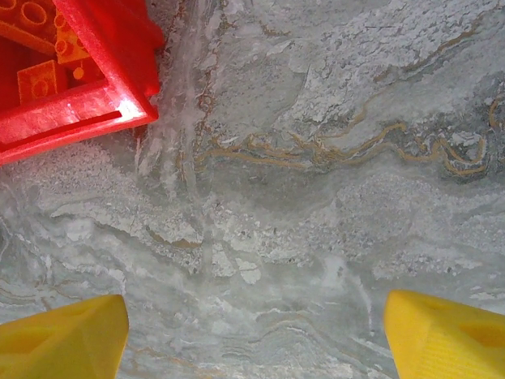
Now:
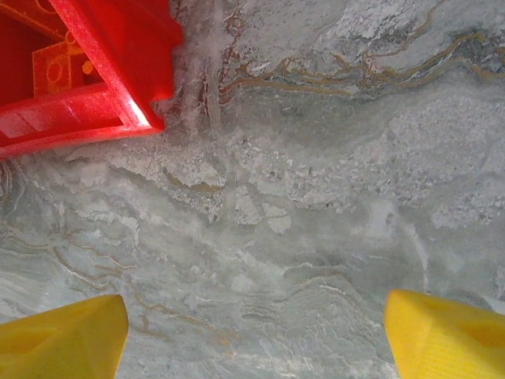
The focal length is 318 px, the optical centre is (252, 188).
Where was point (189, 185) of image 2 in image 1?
[170, 241]
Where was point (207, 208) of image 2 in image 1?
[187, 262]
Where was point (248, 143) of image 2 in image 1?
[221, 206]
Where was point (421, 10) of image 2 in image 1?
[358, 102]
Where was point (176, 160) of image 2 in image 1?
[157, 219]
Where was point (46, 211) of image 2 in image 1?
[32, 263]
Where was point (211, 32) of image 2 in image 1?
[185, 106]
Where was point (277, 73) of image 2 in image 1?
[244, 146]
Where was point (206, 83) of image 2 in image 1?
[182, 151]
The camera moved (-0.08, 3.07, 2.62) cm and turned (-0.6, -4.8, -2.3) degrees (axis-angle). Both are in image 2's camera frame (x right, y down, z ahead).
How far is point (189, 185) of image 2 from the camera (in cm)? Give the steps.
Match in image 1: (170, 241)
Lens distortion: small
With the camera's turn undone = (170, 241) rotated by (0.6, 4.8, 2.3) degrees = (196, 234)
Parallax in y = 234 - 185 = 49 px
Pixels from centre = 234 - 188 = 46 px
Depth = (focal length * move down - pixels from centre * move ahead) / parallax = (318 * 3.07 - 46 * 2.62) / 49 = (976.26 - 120.52) / 49 = 855.74 / 49 = 17.5 cm
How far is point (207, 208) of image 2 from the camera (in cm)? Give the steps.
Match in image 1: (187, 262)
Lens distortion: small
With the camera's turn undone = (187, 262) rotated by (0.6, 4.8, 2.3) degrees = (212, 255)
Parallax in y = 255 - 208 = 47 px
Pixels from centre = 255 - 188 = 67 px
Depth = (focal length * move down - pixels from centre * move ahead) / parallax = (318 * 3.07 - 67 * 2.62) / 47 = (976.26 - 175.54) / 47 = 800.72 / 47 = 17.0 cm
